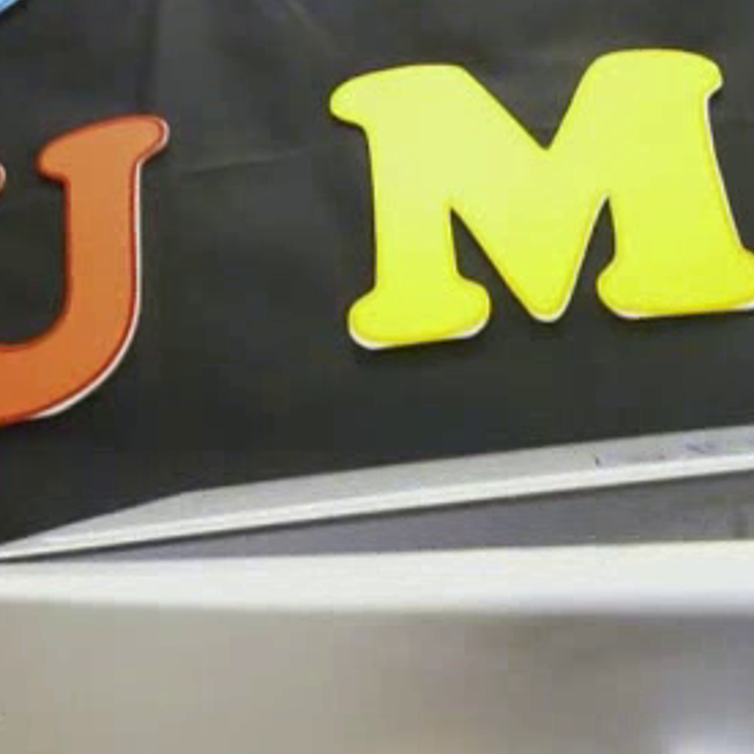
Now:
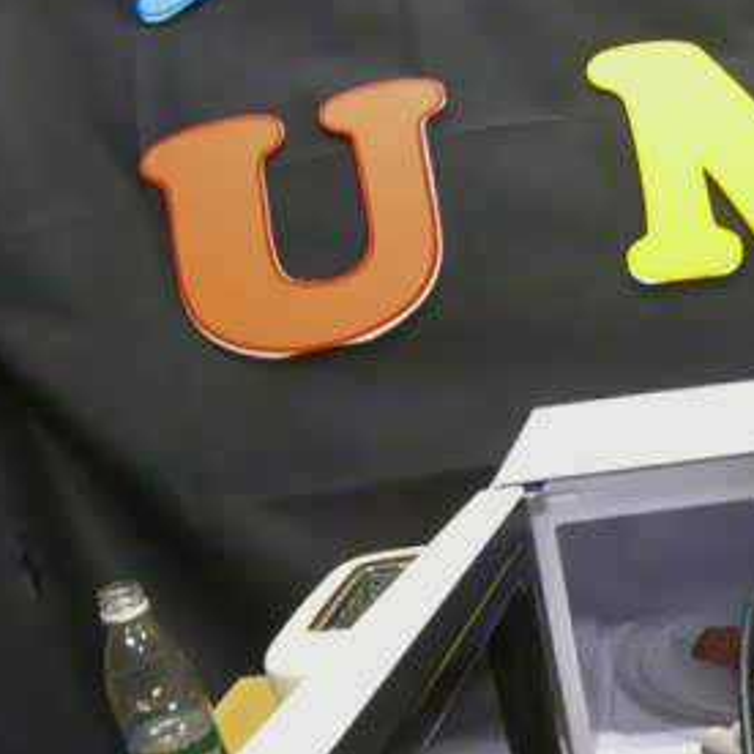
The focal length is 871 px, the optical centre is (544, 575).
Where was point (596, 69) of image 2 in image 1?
[342, 99]
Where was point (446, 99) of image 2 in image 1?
[168, 138]
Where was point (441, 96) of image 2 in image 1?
[163, 135]
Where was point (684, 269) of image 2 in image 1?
[417, 329]
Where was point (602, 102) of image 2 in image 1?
[343, 136]
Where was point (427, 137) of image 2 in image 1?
[141, 181]
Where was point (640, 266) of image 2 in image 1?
[363, 327]
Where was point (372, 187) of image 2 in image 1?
[77, 238]
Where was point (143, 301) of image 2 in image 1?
out of view
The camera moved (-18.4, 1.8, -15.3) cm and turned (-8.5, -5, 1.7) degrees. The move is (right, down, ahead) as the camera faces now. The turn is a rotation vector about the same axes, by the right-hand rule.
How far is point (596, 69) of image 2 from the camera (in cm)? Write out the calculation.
Match in image 1: (342, 99)
Lens distortion: too large to triangulate
Estimated depth: about 71.3 cm
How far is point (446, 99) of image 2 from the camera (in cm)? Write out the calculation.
Match in image 1: (168, 138)
Lens distortion: too large to triangulate
Estimated depth: about 72.1 cm
